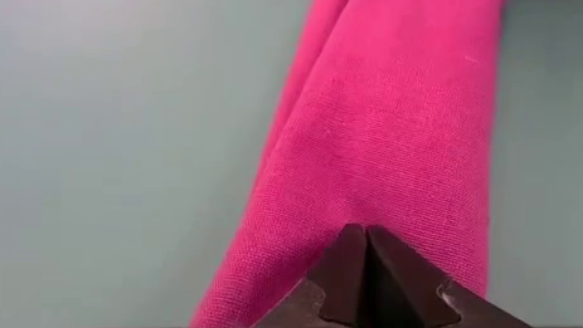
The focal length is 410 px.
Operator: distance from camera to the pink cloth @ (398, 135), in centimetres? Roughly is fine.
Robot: Close to 12 cm.
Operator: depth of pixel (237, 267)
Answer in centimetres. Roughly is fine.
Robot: It's 11 cm away.
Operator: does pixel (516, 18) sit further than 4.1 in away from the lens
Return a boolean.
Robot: true
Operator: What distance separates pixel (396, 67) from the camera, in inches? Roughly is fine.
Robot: Pixel (396, 67) sits about 5 in away.
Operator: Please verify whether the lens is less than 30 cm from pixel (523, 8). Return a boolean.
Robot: true
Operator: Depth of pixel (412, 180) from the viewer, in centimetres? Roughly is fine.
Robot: It's roughly 11 cm from the lens.
